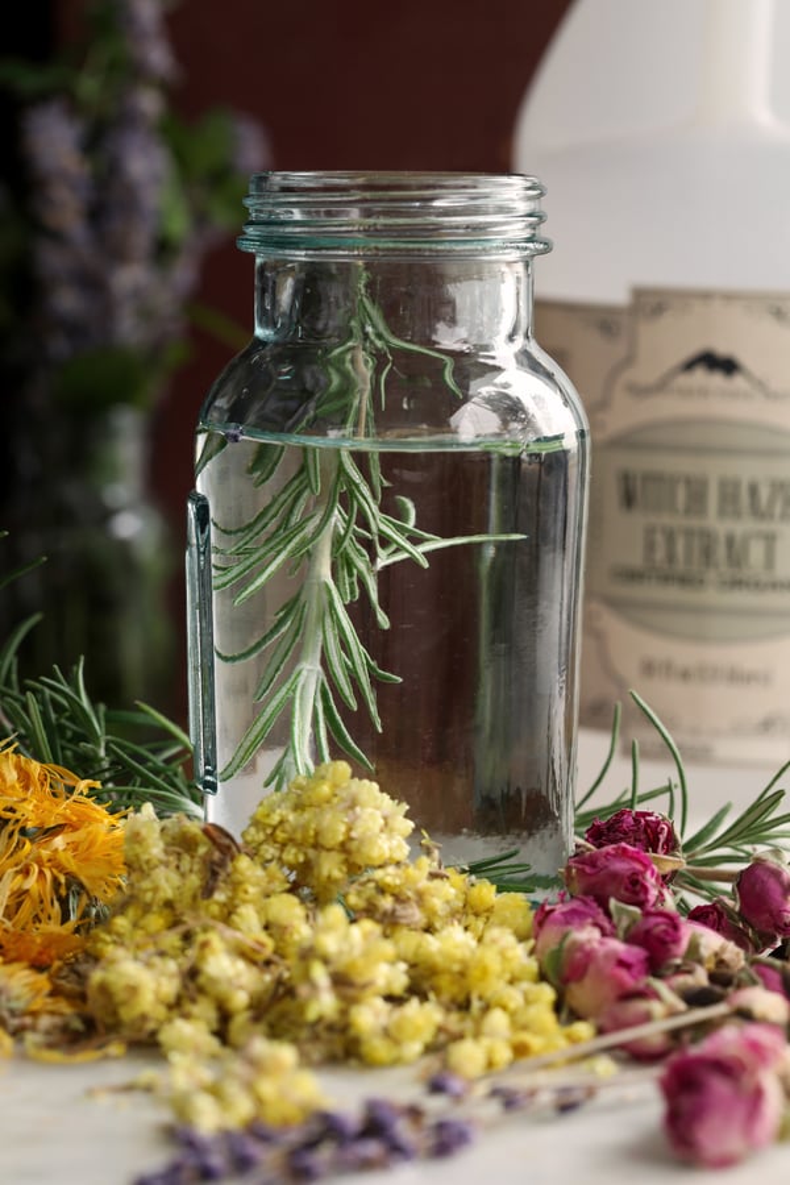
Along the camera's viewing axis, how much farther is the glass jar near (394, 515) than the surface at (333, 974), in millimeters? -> 71mm
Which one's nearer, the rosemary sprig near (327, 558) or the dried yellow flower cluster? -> The dried yellow flower cluster
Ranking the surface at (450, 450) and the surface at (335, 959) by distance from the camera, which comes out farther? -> The surface at (450, 450)
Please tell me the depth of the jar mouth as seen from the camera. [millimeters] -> 488mm
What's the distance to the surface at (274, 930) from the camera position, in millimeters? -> 443mm
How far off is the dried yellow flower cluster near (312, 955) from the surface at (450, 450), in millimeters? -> 112mm
